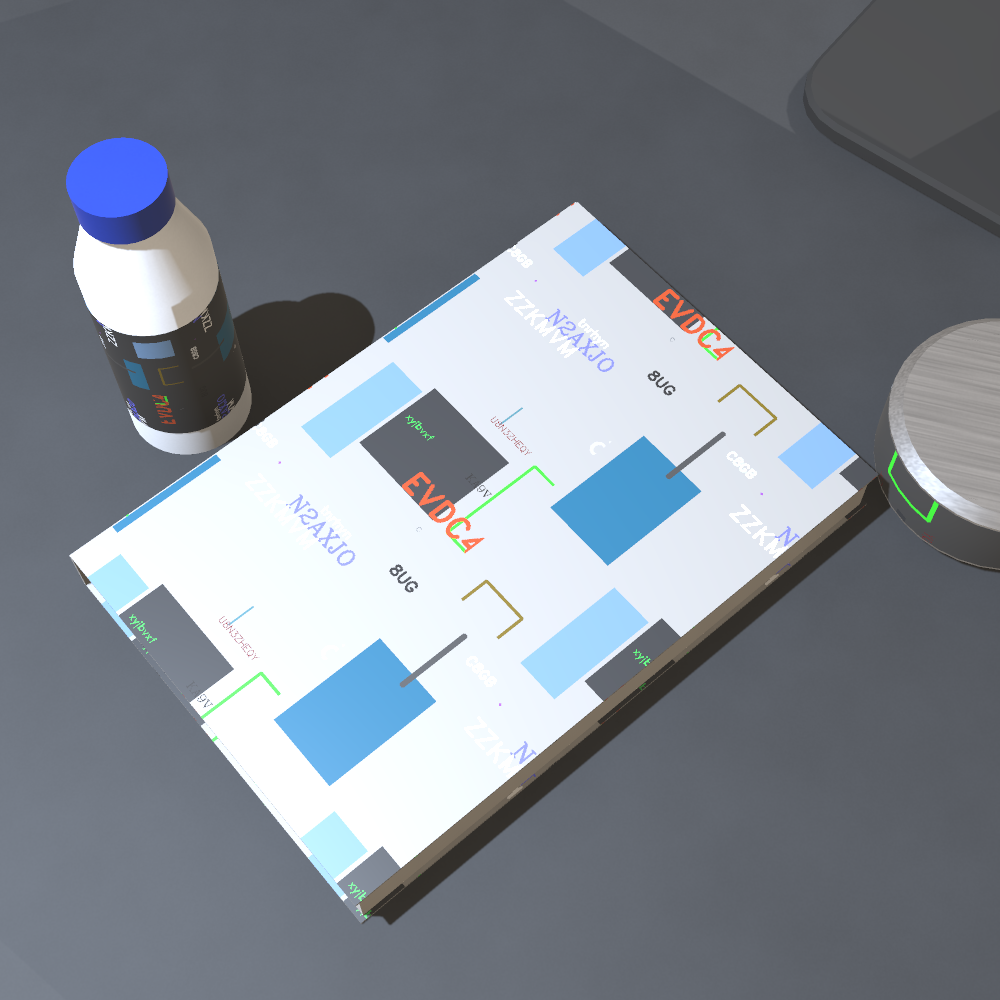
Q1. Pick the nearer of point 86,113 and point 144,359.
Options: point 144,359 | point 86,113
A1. point 144,359

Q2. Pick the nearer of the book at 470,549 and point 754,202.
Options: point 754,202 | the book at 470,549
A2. the book at 470,549

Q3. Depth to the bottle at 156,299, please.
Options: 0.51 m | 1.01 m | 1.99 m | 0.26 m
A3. 0.51 m

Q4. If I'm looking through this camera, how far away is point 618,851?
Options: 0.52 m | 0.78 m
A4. 0.52 m

